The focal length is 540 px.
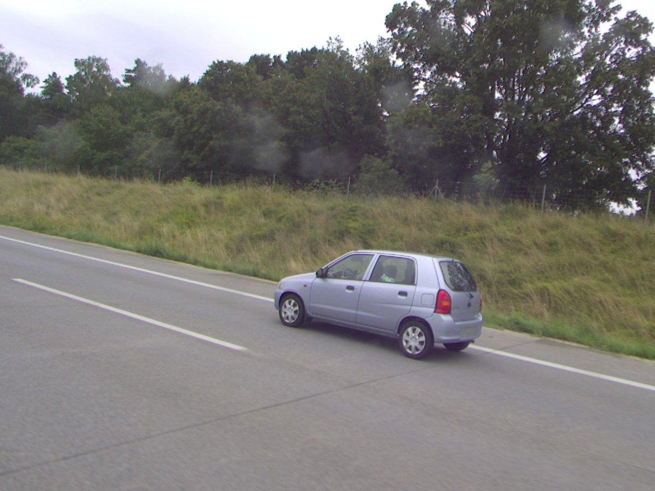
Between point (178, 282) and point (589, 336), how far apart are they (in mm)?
9588

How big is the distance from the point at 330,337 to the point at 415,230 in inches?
503

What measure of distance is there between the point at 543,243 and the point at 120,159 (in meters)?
45.2

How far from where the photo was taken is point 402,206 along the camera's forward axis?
23453 mm

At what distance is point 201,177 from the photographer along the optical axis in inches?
1648

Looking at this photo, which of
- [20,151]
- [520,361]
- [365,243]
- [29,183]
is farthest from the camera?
[20,151]

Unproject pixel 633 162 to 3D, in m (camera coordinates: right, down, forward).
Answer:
(16.10, -4.21, 26.27)

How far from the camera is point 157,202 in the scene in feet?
103

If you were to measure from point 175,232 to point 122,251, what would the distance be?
6269 millimetres

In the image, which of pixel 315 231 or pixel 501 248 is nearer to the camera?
pixel 501 248

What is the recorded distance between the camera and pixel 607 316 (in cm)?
1413

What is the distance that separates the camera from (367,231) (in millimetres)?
21666

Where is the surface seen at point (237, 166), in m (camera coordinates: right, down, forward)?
(-6.61, -5.71, 41.70)

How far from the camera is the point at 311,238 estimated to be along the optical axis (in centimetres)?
2242

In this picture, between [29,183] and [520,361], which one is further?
[29,183]

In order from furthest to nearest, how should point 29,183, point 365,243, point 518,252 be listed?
point 29,183 → point 365,243 → point 518,252

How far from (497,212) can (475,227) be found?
127cm

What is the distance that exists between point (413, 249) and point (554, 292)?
230 inches

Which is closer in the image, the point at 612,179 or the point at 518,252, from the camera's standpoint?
the point at 518,252

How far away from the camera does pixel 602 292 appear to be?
1491 cm

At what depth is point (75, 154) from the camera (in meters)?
57.8

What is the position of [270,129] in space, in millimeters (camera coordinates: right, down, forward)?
(-4484, -9192, 45040)

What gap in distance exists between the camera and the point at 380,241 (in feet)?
68.4
